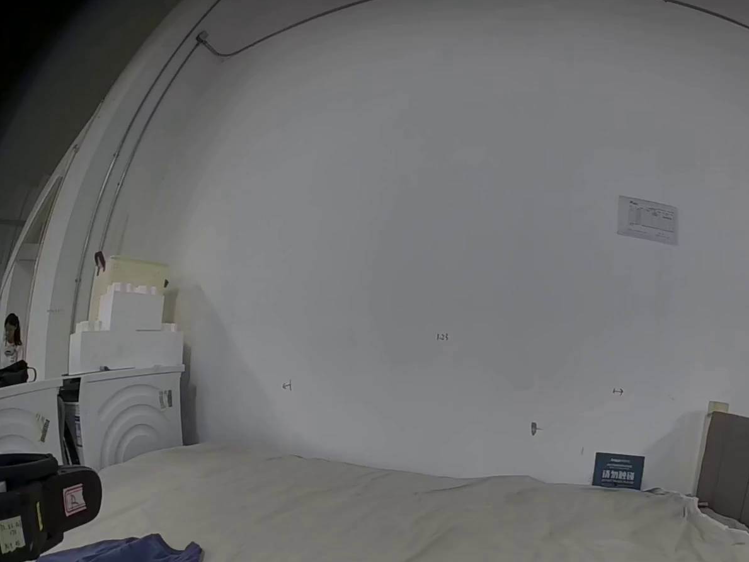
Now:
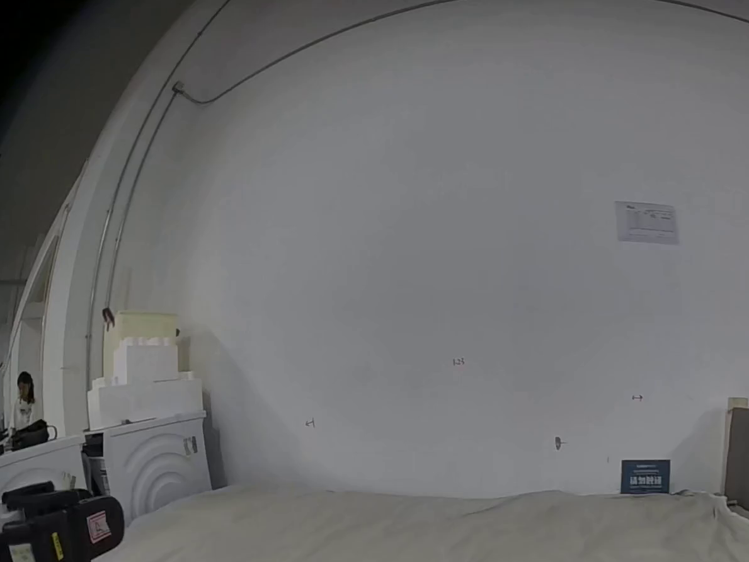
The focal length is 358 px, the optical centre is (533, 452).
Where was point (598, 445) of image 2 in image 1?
[574, 436]
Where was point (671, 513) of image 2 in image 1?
[641, 508]
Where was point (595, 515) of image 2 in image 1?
[564, 503]
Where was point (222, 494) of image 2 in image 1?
[191, 451]
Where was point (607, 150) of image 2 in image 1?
[617, 146]
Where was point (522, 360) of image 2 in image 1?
[506, 342]
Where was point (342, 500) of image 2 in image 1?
[311, 466]
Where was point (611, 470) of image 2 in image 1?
[584, 461]
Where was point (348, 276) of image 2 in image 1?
[342, 241]
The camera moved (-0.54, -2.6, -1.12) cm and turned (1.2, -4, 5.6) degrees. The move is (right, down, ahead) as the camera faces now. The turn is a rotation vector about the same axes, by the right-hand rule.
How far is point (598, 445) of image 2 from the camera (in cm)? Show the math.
Same point in image 1: (574, 436)
Lens distortion: small
Corrected for the turn = (574, 436) rotated by (-1.2, 4, -5.6) degrees = (598, 438)
Disparity in y = 438 - 445 = -7 px, too small to triangulate
Estimated depth ~ 121.7 cm
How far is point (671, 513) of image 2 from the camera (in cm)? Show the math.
Same point in image 1: (641, 508)
Lens distortion: too large to triangulate
Estimated depth ~ 96.0 cm
